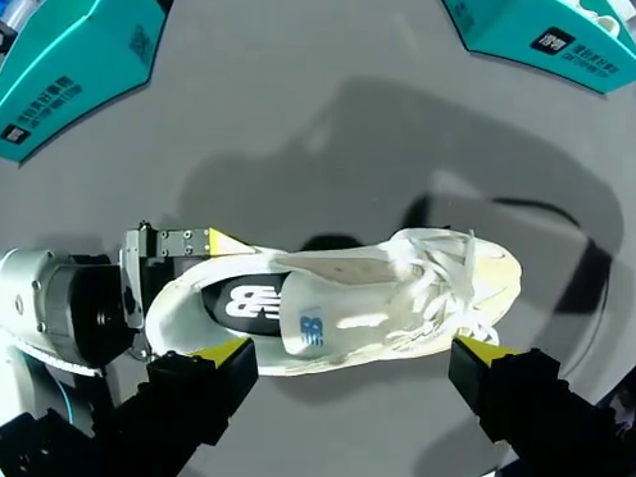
(1) What is the distance between the camera and the spot at pixel (464,64)?
a) 24.3 centimeters
b) 12.7 centimeters
Solution: a
(2) Is distance camera to the sneaker at pixel (349,301) smaller than 36 centimeters?
a) Yes
b) No
Solution: a
(3) Which lies at the greater depth: the spot at pixel (146,159) or the spot at pixel (362,336)?
a) the spot at pixel (146,159)
b) the spot at pixel (362,336)
Solution: a
(4) Can you estimate how far the sneaker at pixel (349,301) is from the spot at pixel (131,331)?
a) 30.7 centimeters
b) 17.2 centimeters
c) 54.7 centimeters
Solution: b
(5) the depth at the spot at pixel (372,118)?
a) 24.4 centimeters
b) 11.4 centimeters
c) 112.5 centimeters
d) 52.4 centimeters
Solution: a
(6) Is the spot at pixel (539,158) further away from the camera than the spot at pixel (131,331)?
a) Yes
b) No
Solution: a
(7) How far into the scene is the spot at pixel (519,110), counting from the camera?
a) 24.2 centimeters
b) 17.0 centimeters
Solution: a
